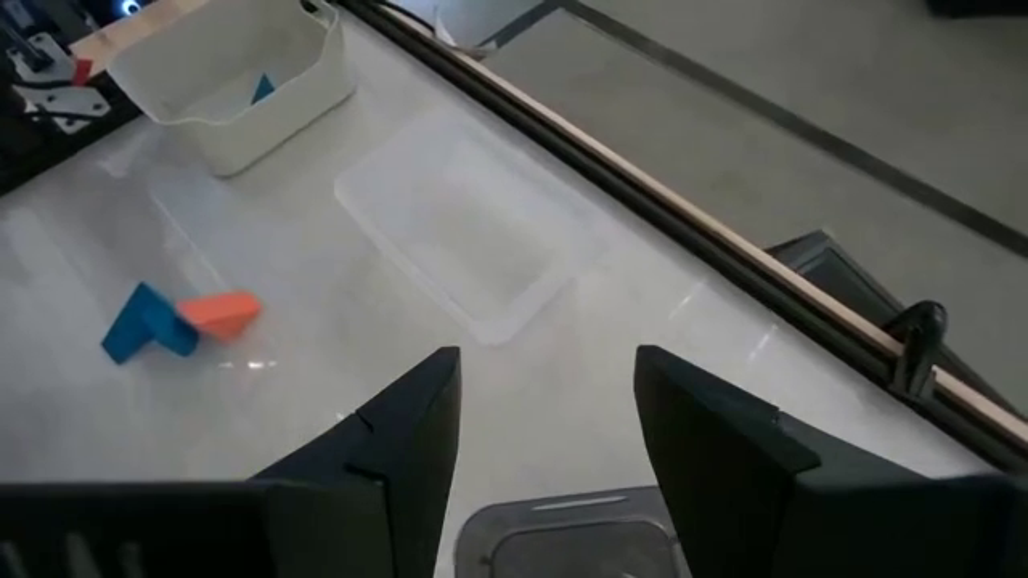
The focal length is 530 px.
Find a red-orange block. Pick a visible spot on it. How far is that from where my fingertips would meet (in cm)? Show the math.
Where the fingertips would meet: pixel (561, 376), depth ≈ 10.9 cm
Red-orange block: pixel (219, 313), depth ≈ 41.0 cm
Forward = object depth − fingertip depth = 41.0 − 10.9 = 30.1 cm
Right of the fingertips ≈ -23.9 cm
Down from the fingertips ≈ 0.2 cm
Distance = √(forward² + right² + down²) = √(30.1² + (-23.9)² + 0.2²) = 38.4 cm
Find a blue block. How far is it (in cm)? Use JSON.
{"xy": [148, 321], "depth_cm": 41.1}
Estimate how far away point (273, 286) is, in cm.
45.3
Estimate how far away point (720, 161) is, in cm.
155.4
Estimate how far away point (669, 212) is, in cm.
45.2
